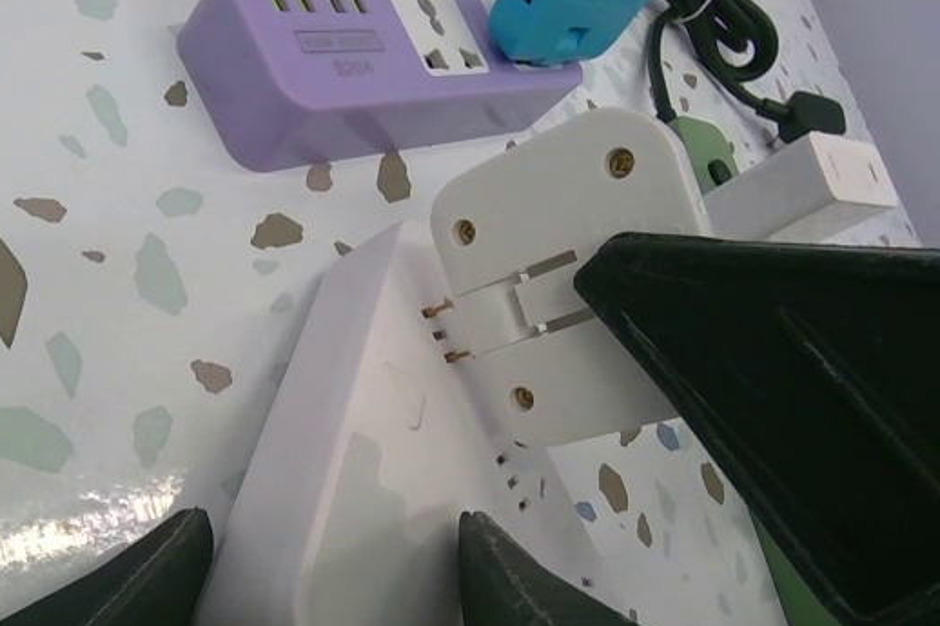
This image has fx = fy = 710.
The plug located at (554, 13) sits 19 cm from the gripper's fingertips.
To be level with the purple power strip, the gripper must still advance 12 cm.
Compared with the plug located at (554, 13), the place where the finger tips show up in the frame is lower.
